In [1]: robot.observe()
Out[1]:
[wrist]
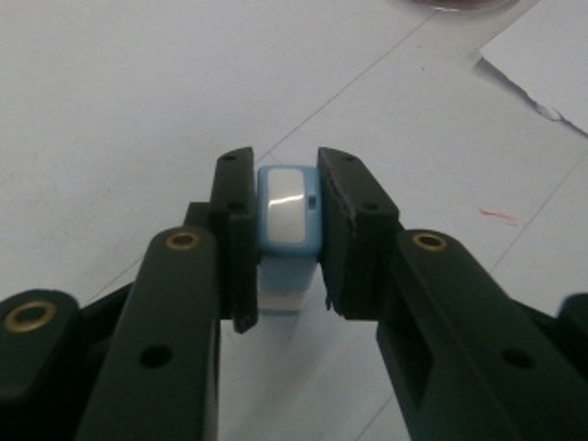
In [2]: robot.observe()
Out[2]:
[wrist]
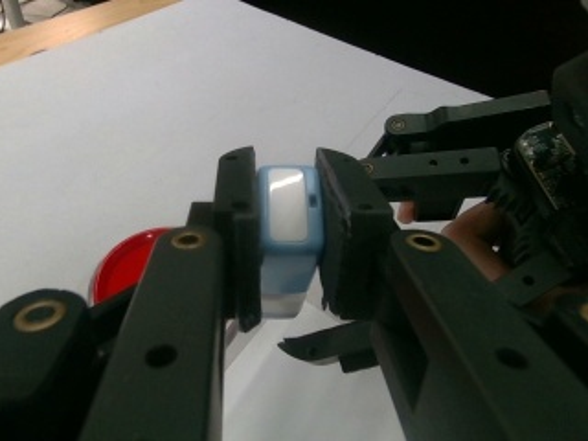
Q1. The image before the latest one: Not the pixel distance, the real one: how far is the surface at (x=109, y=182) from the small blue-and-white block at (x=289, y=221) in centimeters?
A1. 9 cm

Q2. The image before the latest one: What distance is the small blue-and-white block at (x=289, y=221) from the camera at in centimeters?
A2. 10 cm

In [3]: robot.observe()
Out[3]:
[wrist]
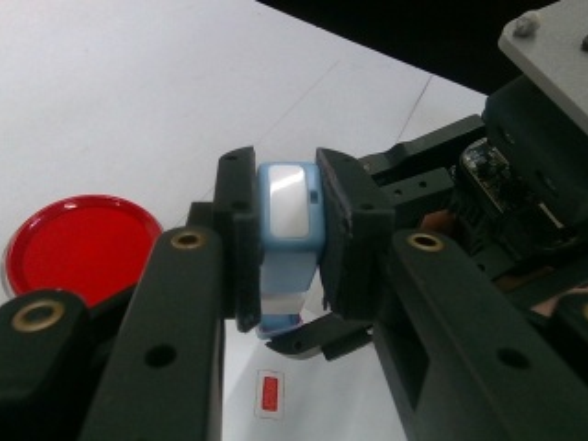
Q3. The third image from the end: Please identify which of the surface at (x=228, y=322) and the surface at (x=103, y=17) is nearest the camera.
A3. the surface at (x=228, y=322)

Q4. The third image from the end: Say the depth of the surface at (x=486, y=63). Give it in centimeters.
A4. 19 cm

